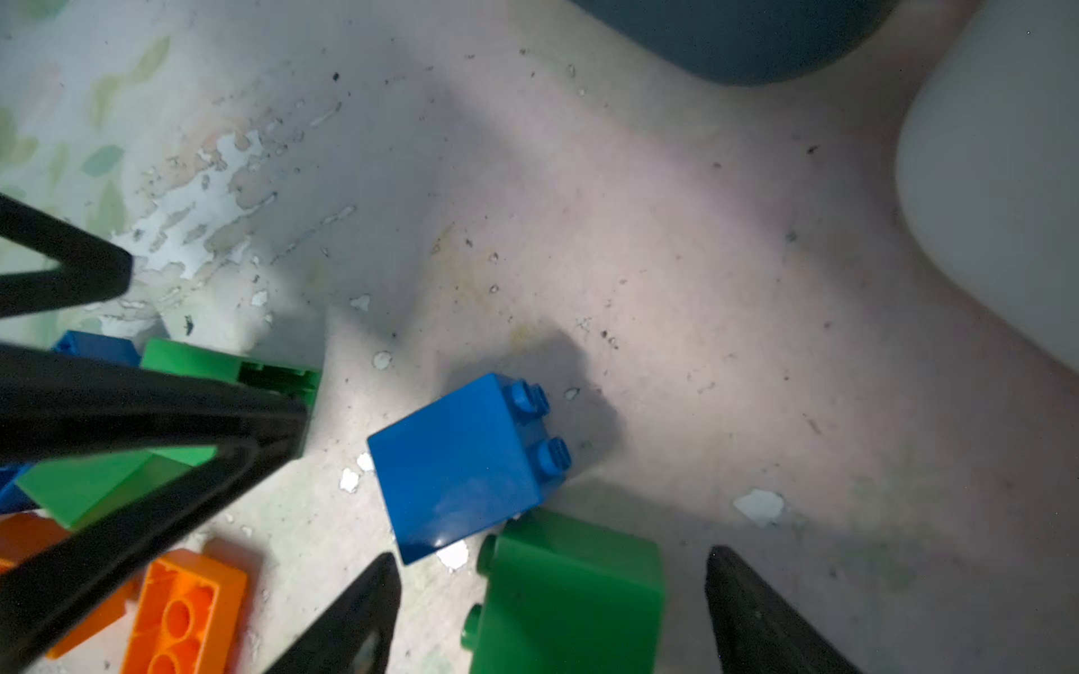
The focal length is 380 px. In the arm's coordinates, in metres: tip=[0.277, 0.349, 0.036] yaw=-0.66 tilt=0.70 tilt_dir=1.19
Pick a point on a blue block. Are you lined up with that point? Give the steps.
Blue block: at (467, 467)
Spot straight below the gripper: (544, 569)
Offset right in the picture ~ -0.016 m
Offset up in the picture ~ 0.024 m
Picture right, in the arm's axes = (cos(yaw), sin(yaw)) = (cos(-0.66), sin(-0.66)) = (0.790, -0.613)
Picture up, in the arm's axes = (-sin(yaw), cos(yaw)) = (0.613, 0.790)
Move = offset right * picture right + offset up * picture up = -0.016 * (0.790, -0.613) + 0.024 * (0.613, 0.790) = (0.002, 0.029) m
Target = tip + move = (0.277, 0.349) + (0.002, 0.029) = (0.279, 0.378) m
Distance to move = sqrt(0.002**2 + 0.029**2) = 0.029 m
Lined up (within 0.02 m)? 0.029 >= 0.02, so no
